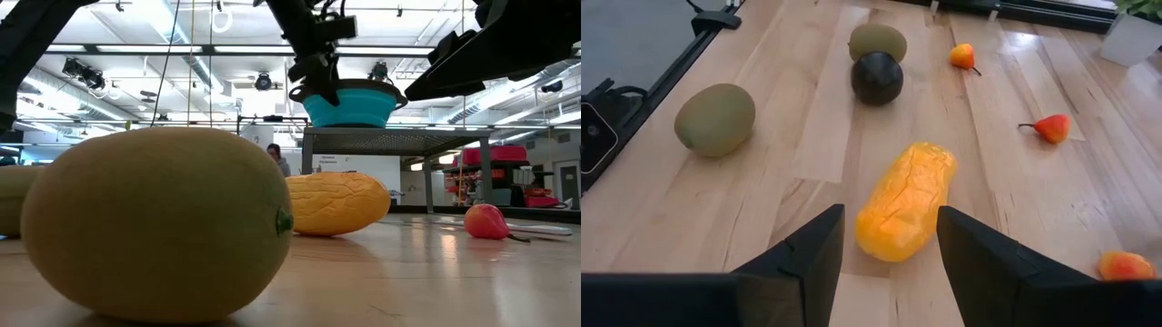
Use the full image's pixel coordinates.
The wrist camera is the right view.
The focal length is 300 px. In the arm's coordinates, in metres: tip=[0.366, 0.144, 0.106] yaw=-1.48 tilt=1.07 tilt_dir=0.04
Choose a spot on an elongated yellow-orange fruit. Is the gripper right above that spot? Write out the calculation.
Elongated yellow-orange fruit: pixel (904, 200)
Going straight down, the gripper lands at: (867, 306)
Offset right in the image ≈ 0.018 m
Offset up in the image ≈ 0.054 m
Image right, in the arm's axes = (cos(yaw), sin(yaw)) = (cos(-1.48), sin(-1.48)) = (0.091, -0.996)
Image up, in the arm's axes = (-sin(yaw), cos(yaw)) = (0.996, 0.091)
Move = offset right · image right + offset up · image up = 0.018 · (0.091, -0.996) + 0.054 · (0.996, 0.091) = (0.055, -0.013) m
Goal = tip + move = (0.366, 0.144) + (0.055, -0.013) = (0.421, 0.131) m
Length of the move = √(0.055² + (-0.013)²) = 0.057 m
Lined up (within 0.02 m)? 0.057 ≥ 0.02, so no
